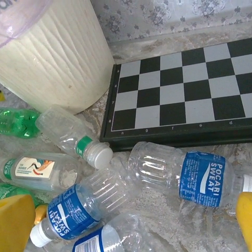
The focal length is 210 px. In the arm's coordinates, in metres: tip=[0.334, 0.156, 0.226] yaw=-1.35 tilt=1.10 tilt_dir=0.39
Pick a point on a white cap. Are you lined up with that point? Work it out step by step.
White cap: at (103, 156)
Spot straight below the gripper: (188, 247)
Offset right in the picture: about -0.105 m
Offset up in the picture: about 0.124 m
Picture right, in the arm's axes = (cos(yaw), sin(yaw)) = (cos(-1.35), sin(-1.35)) = (0.219, -0.976)
Picture up, in the arm's axes = (-sin(yaw), cos(yaw)) = (0.976, 0.219)
Move = offset right * picture right + offset up * picture up = -0.105 * (0.219, -0.976) + 0.124 * (0.976, 0.219) = (0.098, 0.130) m
Goal = tip + move = (0.334, 0.156) + (0.098, 0.130) = (0.432, 0.286) m
Length of the move = sqrt(0.098^2 + 0.130^2) = 0.163 m
Lined up (within 0.02 m)? 0.163 >= 0.02, so no
